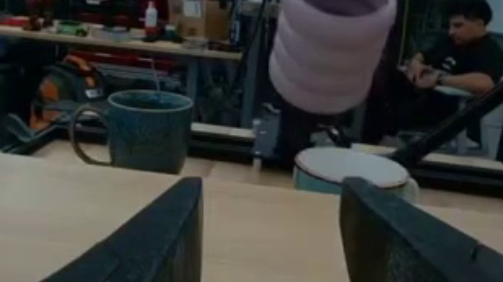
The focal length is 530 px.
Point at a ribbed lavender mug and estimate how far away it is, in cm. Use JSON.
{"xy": [336, 20], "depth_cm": 37.9}
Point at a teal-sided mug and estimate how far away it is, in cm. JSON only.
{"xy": [144, 116], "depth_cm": 61.5}
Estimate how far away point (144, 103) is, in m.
0.696
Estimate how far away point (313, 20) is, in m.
0.380
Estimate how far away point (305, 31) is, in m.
0.384
